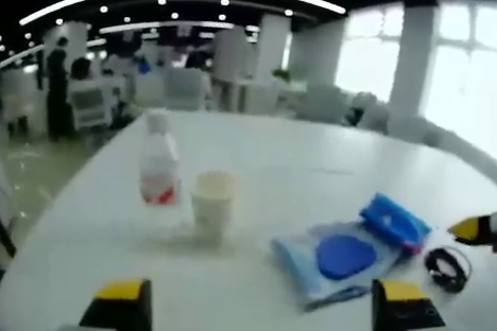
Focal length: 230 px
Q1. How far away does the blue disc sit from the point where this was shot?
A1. about 29.5 cm

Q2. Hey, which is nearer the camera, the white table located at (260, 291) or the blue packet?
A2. the white table

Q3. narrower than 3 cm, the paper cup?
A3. no

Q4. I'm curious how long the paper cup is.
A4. about 9.4 cm

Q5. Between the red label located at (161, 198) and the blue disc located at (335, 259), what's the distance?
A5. about 24.5 cm

